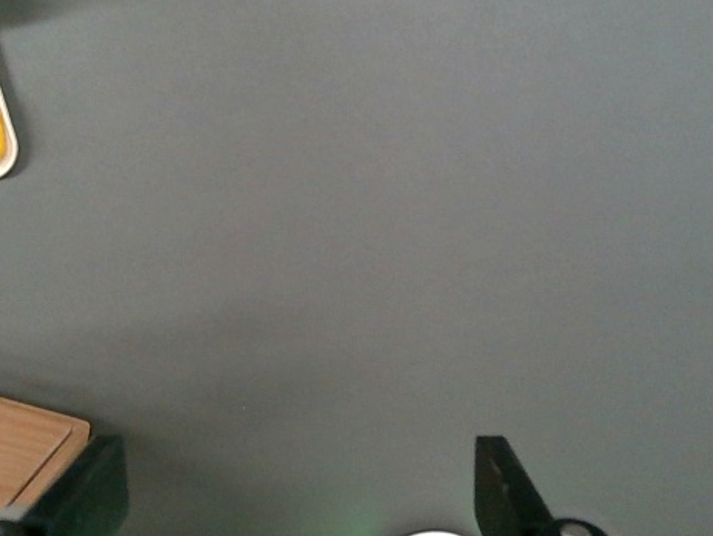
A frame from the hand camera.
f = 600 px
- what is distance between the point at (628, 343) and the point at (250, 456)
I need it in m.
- The distance is about 0.447 meters.
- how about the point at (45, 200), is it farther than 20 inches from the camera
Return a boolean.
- True
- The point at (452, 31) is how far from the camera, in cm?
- Looks like 57.9 centimeters.
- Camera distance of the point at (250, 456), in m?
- Somewhere near 0.691 meters.
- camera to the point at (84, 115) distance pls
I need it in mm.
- That's 580 millimeters.
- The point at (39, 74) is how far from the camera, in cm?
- The camera is 56.6 centimeters from the point at (39, 74).
